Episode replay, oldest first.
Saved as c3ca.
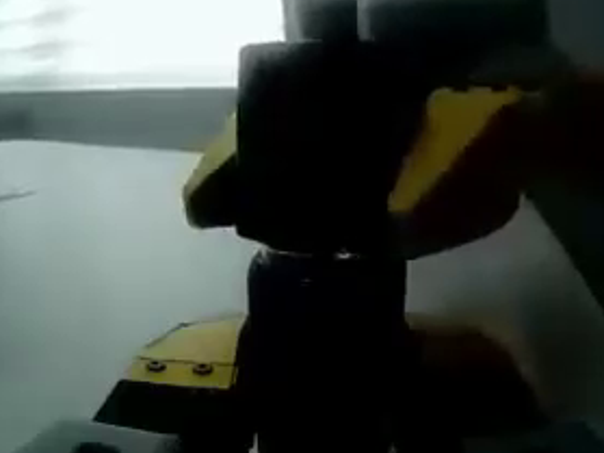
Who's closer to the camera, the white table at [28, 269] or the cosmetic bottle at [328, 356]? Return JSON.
{"value": "cosmetic bottle"}
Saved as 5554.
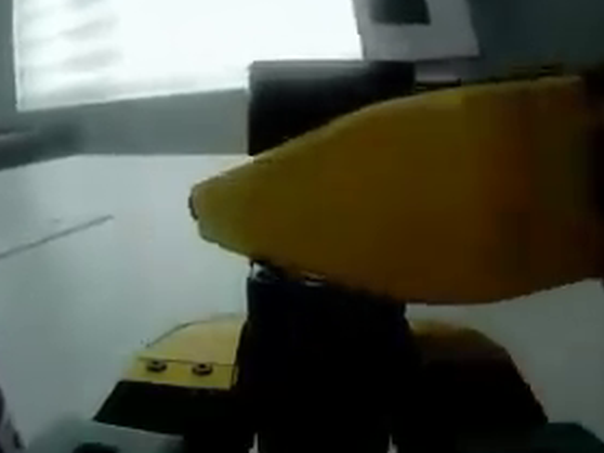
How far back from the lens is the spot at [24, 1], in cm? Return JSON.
{"value_cm": 167.8}
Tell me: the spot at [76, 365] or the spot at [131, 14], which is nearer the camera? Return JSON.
{"value": "spot at [76, 365]"}
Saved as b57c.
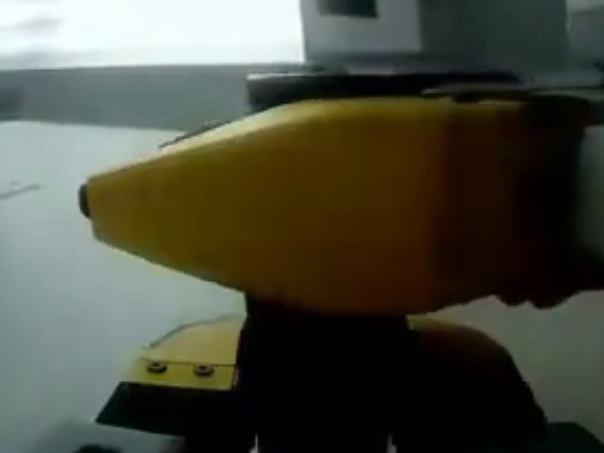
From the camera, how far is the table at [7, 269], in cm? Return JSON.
{"value_cm": 28.1}
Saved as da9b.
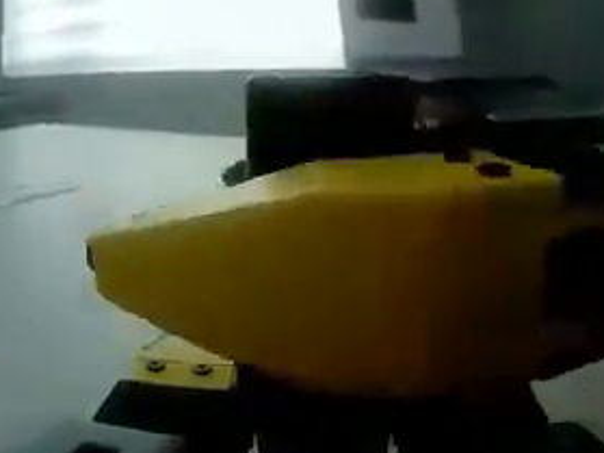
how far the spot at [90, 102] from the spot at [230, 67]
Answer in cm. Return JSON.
{"value_cm": 65.4}
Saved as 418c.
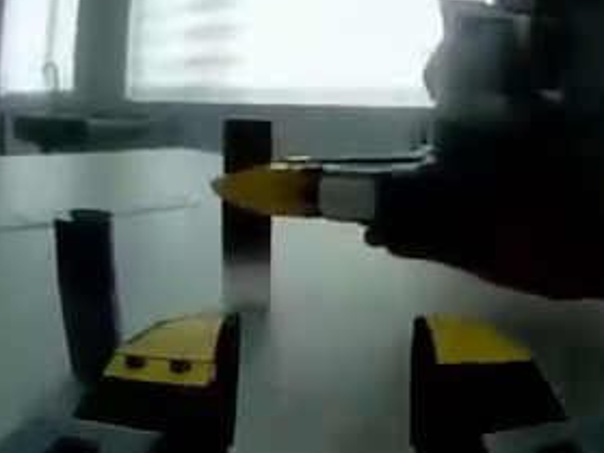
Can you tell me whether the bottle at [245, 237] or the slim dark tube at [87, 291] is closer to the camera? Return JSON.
{"value": "slim dark tube"}
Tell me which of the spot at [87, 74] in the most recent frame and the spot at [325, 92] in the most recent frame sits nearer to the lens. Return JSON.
{"value": "spot at [325, 92] in the most recent frame"}
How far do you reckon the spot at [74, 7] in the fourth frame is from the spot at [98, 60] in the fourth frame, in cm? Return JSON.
{"value_cm": 26.7}
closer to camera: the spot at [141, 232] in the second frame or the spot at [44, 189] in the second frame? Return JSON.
{"value": "spot at [141, 232] in the second frame"}
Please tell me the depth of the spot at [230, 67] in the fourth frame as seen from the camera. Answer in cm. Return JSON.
{"value_cm": 131.9}
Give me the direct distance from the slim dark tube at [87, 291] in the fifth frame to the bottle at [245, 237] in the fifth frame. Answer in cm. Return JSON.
{"value_cm": 12.2}
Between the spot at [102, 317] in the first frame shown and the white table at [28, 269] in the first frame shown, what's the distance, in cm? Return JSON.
{"value_cm": 10.3}
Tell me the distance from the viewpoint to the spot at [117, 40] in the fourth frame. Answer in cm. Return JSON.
{"value_cm": 145.2}
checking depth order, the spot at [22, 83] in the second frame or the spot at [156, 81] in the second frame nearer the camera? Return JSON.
{"value": "spot at [156, 81] in the second frame"}
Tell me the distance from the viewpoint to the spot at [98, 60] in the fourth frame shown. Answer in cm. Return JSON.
{"value_cm": 151.1}
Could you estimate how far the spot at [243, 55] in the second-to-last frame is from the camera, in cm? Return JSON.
{"value_cm": 129.0}
